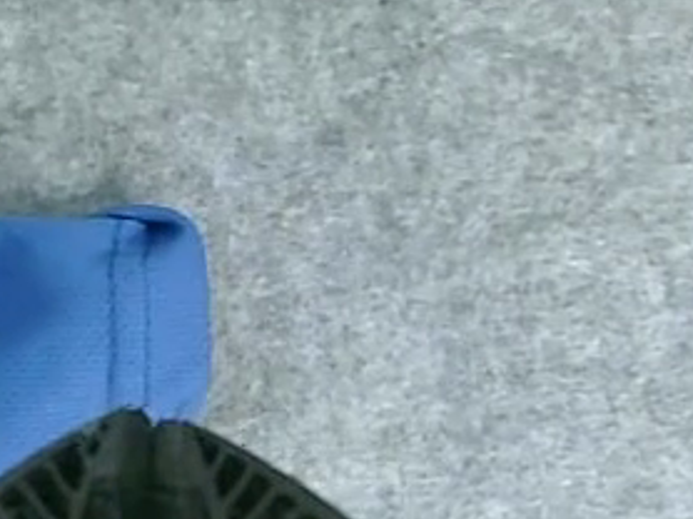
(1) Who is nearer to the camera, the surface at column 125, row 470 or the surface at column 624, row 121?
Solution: The surface at column 125, row 470
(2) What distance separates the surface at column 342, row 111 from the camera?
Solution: 212 millimetres
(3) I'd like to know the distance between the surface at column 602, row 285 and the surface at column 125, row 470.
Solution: 124 millimetres
